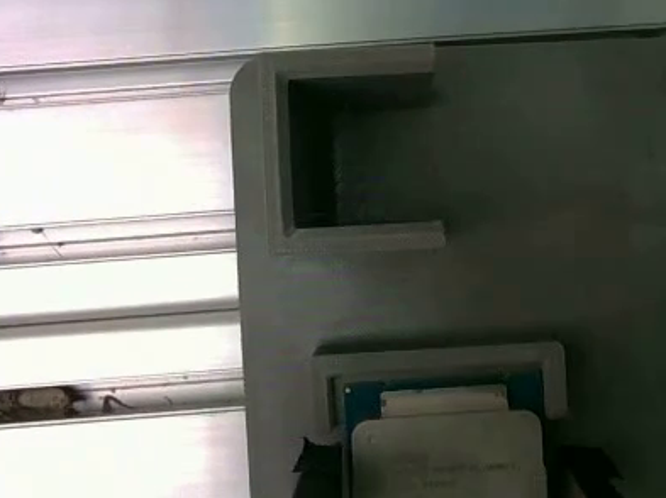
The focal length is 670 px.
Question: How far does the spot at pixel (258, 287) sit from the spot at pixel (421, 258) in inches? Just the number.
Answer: 1.6

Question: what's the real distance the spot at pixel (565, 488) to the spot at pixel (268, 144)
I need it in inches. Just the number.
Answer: 3.6

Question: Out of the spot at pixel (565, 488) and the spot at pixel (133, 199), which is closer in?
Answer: spot at pixel (565, 488)

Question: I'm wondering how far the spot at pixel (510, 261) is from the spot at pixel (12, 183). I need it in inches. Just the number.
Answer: 4.9

